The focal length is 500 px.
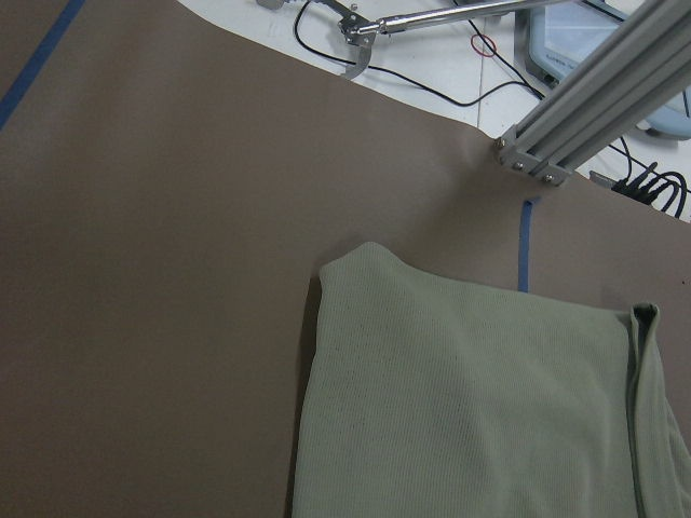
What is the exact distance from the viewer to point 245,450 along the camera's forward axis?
292 millimetres

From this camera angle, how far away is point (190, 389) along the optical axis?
29.5 cm

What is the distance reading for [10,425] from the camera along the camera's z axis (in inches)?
10.15

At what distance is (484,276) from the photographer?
0.41 m

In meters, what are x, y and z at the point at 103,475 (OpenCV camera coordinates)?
(-0.128, 0.113, 0.264)

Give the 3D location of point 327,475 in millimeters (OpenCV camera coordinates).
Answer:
(-11, 128, 301)

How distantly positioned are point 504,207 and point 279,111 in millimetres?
210

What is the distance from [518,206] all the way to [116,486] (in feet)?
1.22

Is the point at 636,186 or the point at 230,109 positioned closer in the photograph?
the point at 230,109

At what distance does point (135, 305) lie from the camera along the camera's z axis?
303 mm

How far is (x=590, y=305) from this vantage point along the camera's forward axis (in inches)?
17.01

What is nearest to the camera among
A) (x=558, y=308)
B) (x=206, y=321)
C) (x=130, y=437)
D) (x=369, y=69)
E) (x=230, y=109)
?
(x=130, y=437)

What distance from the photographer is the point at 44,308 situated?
0.937ft

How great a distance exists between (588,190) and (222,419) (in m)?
0.40

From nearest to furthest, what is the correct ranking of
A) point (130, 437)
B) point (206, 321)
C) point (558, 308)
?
point (130, 437), point (206, 321), point (558, 308)

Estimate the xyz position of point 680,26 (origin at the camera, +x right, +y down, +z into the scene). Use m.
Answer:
(0.217, -0.153, 0.323)

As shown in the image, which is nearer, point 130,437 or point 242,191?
point 130,437

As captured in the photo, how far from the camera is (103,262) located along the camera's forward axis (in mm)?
306

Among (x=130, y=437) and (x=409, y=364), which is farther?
(x=409, y=364)

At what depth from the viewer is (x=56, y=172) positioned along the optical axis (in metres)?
0.32

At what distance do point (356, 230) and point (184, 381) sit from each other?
16.4 centimetres

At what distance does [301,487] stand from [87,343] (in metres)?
0.15

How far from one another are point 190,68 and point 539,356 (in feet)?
1.15
